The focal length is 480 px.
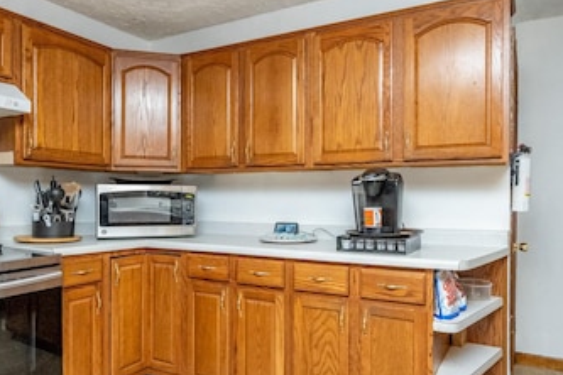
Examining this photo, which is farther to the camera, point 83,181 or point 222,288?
point 83,181

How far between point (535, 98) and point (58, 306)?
3179 mm

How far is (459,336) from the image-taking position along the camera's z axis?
2.49 meters

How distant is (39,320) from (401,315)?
5.28 feet

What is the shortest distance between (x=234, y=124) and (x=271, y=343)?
4.37 ft

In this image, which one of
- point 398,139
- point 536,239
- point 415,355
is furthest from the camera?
point 536,239

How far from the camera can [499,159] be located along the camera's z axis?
222 cm

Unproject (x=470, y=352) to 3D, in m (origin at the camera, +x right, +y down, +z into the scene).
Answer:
(0.94, 0.82, 2.35)

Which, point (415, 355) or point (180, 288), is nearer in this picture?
point (415, 355)

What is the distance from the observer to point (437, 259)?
1.98 metres

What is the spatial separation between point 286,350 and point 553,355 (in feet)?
6.65

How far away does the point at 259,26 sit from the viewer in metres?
3.12

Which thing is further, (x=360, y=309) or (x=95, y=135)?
(x=95, y=135)

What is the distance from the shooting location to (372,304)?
211cm

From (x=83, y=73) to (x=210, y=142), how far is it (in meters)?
0.83

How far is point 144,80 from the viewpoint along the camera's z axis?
3102 mm

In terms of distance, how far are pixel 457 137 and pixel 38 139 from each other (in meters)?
2.15

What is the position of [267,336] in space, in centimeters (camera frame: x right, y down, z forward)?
(-7, 76, 239)

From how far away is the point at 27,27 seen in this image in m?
2.55

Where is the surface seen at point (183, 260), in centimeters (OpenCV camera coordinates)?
(-55, 42, 267)

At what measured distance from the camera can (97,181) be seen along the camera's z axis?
3.32 m

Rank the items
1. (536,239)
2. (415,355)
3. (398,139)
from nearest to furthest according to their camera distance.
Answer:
(415,355) → (398,139) → (536,239)

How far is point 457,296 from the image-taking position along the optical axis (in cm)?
206
